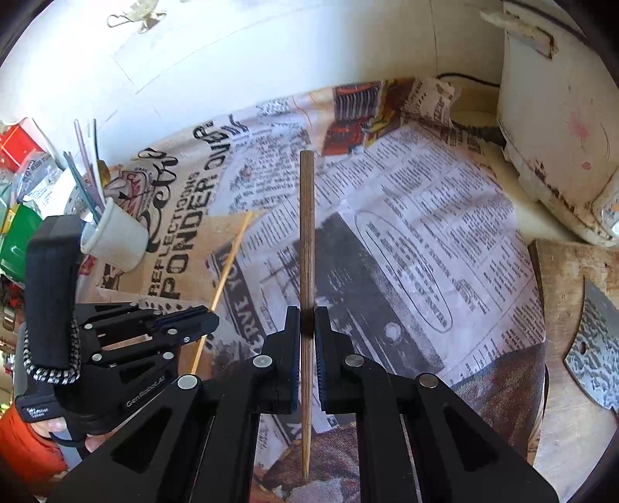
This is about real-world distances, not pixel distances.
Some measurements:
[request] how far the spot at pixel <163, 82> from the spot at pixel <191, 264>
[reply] About 29.2 cm
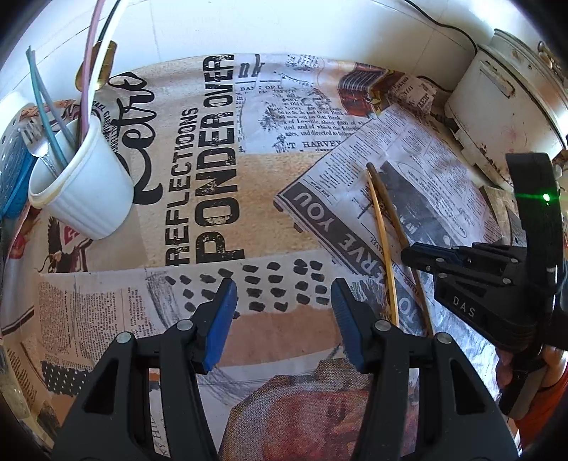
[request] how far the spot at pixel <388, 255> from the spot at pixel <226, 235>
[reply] About 14.8 cm
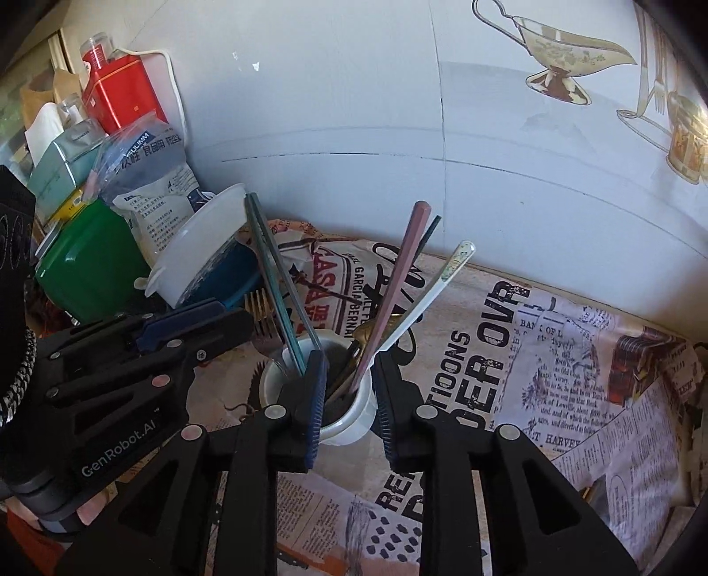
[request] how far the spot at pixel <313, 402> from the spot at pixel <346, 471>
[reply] About 20.5 cm
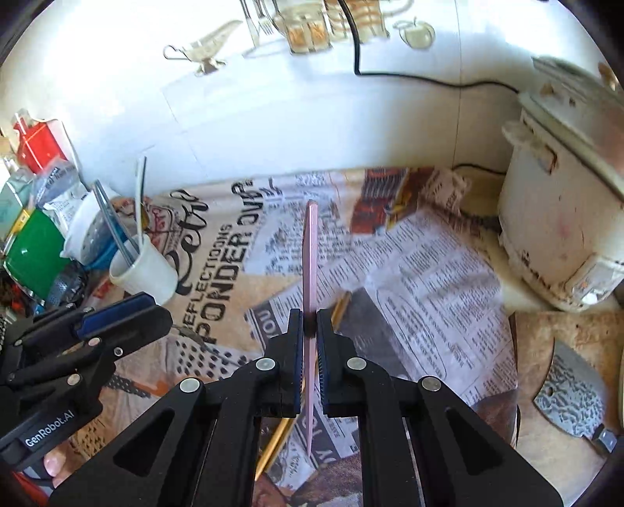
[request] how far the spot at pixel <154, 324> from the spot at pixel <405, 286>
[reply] About 26.2 cm
